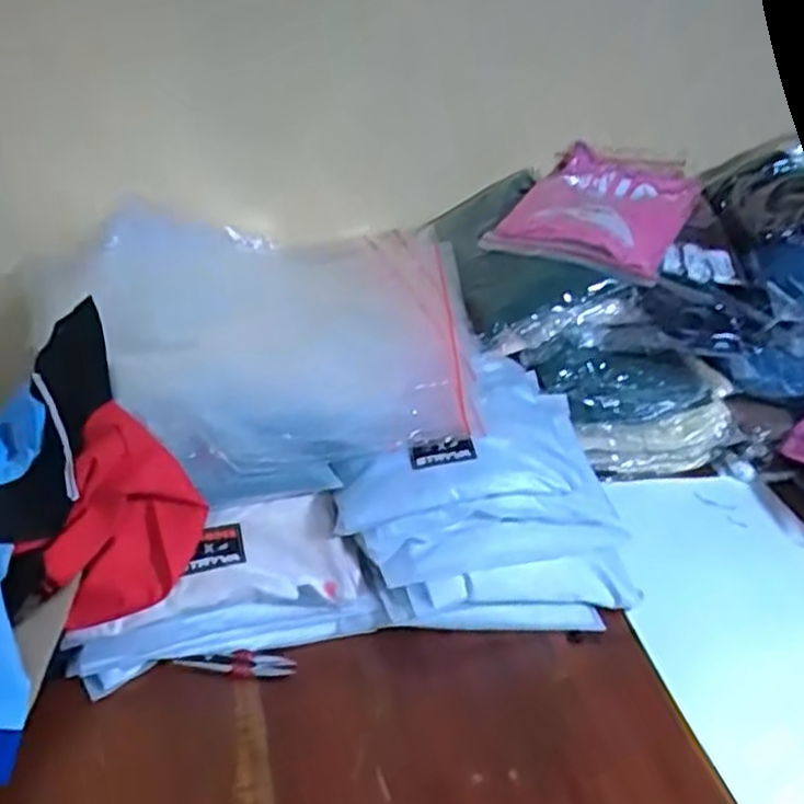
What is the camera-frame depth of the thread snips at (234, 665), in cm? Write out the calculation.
Edge pixels: (174, 659), (296, 671)
Actual span parallel to the image plane ≈ 10.0 cm
Span in the image = √((296 − 174)² + (671 − 659)²) = 123 px
Focal length ≈ 790 px
Depth = focal length × actual span ÷ span in the image = 790 × 10.0 ÷ 123 = 64.2 cm
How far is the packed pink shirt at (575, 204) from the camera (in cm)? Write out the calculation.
Edge pixels: (479, 244), (699, 186)
Actual span parallel to the image plane ≈ 27.4 cm
Span in the image = √((699 − 479)² + (244 − 186)²) = 228 px
Depth = focal length × actual span ÷ span in the image = 790 × 27.4 ÷ 228 = 94.9 cm
